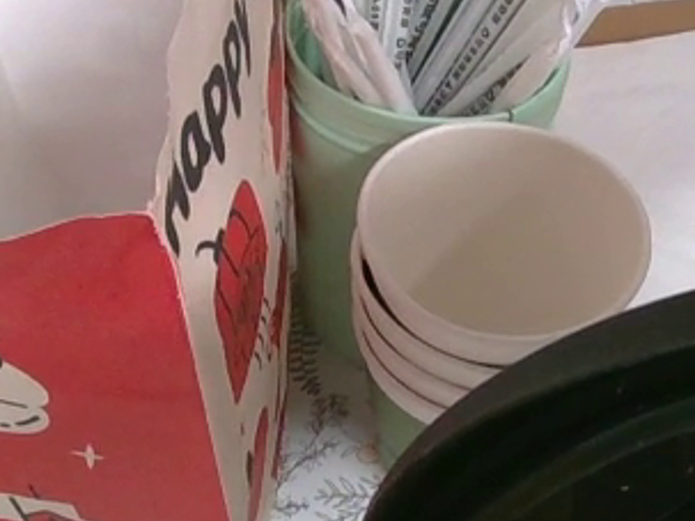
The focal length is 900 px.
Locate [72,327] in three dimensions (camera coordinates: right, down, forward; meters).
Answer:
(-0.048, 0.012, 0.158)

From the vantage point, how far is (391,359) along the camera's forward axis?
0.916 feet

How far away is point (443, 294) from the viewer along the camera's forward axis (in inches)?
10.65

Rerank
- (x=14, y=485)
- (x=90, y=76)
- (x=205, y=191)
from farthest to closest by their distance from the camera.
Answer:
(x=90, y=76) > (x=14, y=485) > (x=205, y=191)

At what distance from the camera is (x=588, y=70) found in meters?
0.502

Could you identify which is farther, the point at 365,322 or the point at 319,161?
the point at 319,161

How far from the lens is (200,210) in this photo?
0.166 meters

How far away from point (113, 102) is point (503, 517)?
0.339 m

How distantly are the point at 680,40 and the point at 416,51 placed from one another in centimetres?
22.0

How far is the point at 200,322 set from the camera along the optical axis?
16.6cm

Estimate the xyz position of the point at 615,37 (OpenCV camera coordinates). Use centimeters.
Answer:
(15.4, -12.7, 51.7)

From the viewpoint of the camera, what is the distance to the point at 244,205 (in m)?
0.197

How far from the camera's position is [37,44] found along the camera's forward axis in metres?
0.362

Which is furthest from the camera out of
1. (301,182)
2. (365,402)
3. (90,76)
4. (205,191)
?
(365,402)

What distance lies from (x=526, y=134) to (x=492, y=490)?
234 mm

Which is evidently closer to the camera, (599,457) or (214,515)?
(599,457)

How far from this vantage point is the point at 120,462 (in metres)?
0.203

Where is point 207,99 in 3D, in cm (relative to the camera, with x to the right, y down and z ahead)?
(-2.6, -3.0, 16.9)

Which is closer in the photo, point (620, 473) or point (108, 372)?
point (620, 473)

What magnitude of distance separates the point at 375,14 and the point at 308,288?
0.395 feet

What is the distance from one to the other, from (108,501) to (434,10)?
0.775ft

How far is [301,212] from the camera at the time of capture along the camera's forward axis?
0.360 m
